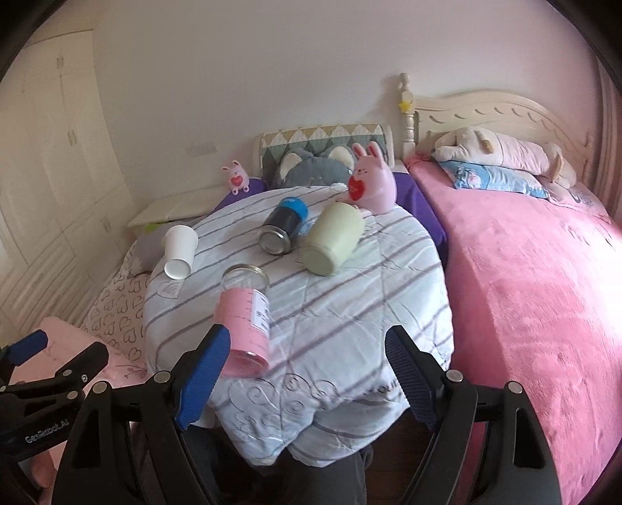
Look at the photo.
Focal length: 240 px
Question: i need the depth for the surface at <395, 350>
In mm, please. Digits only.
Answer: 104

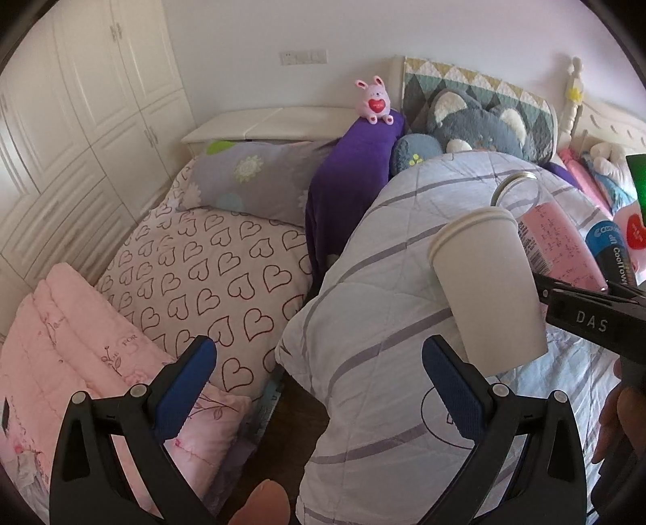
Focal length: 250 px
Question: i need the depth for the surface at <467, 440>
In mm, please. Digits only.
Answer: 102

